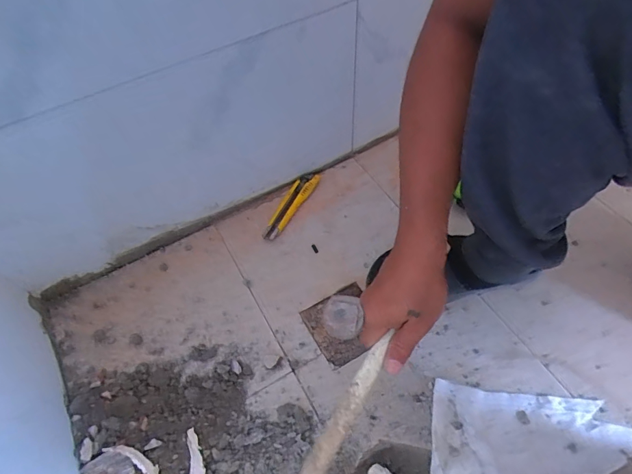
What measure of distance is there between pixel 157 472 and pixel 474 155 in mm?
512

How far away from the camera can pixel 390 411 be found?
1.659 ft

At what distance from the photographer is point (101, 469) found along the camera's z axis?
1.563 ft

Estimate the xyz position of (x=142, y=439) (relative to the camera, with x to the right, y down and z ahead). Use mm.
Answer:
(-224, 261, 495)

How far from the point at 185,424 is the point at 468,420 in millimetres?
360

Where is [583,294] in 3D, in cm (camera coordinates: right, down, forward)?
(40.6, 8.7, 58.4)

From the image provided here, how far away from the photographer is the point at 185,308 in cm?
61.7

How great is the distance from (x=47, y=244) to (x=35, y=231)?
0.032 m

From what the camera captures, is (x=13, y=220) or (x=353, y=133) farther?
(x=353, y=133)

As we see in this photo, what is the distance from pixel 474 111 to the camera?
31.0 cm

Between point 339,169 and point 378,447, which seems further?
point 339,169

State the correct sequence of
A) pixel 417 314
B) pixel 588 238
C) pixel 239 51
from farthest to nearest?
pixel 588 238
pixel 239 51
pixel 417 314

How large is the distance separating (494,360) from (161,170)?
0.545 meters

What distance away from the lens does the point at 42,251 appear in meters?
0.566

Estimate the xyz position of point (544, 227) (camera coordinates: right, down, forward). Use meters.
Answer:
(0.246, -0.011, 0.413)

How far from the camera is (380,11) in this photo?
550 mm

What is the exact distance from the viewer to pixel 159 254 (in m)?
0.674

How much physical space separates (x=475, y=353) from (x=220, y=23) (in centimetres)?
54.4

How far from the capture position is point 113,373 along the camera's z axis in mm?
560

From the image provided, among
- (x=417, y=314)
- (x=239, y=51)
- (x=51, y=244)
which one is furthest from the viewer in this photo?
(x=51, y=244)

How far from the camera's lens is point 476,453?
47.1 centimetres

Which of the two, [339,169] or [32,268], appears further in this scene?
[339,169]

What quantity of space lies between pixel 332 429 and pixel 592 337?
41.6 centimetres
